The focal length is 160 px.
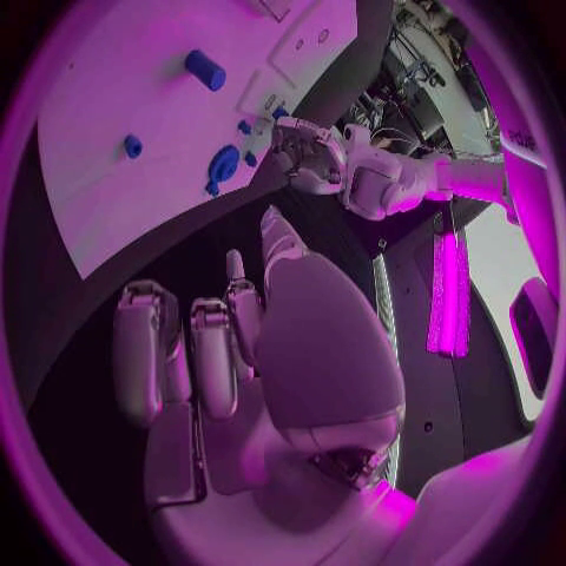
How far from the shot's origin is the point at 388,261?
2.120 meters

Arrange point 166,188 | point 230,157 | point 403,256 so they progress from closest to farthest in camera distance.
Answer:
point 166,188 < point 230,157 < point 403,256

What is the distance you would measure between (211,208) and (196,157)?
169mm

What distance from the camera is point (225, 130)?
18.1 centimetres

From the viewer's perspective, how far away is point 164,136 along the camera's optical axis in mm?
110

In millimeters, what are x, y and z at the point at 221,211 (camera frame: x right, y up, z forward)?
(-157, 155, 401)

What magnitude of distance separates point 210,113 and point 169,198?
0.114m

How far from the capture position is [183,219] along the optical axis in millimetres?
270

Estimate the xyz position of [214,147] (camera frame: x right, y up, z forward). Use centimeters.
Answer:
(-9.6, 16.0, 19.2)

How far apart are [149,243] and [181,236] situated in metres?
0.089

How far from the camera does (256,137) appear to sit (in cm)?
25.5

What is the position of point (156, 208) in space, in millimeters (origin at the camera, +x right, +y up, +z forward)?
(-173, 85, 177)

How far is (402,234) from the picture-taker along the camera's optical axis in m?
2.102

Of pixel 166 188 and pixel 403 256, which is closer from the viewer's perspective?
pixel 166 188

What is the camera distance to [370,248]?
2.293m

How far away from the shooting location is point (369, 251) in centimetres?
231.2

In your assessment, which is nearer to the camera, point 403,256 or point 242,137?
point 242,137

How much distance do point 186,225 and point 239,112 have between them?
21.1cm

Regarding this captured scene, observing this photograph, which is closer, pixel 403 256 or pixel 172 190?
pixel 172 190

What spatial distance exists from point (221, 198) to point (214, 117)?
0.209 meters

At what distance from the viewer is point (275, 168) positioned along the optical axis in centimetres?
46.9

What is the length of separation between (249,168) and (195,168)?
173 millimetres

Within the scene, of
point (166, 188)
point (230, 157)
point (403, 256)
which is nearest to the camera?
point (166, 188)
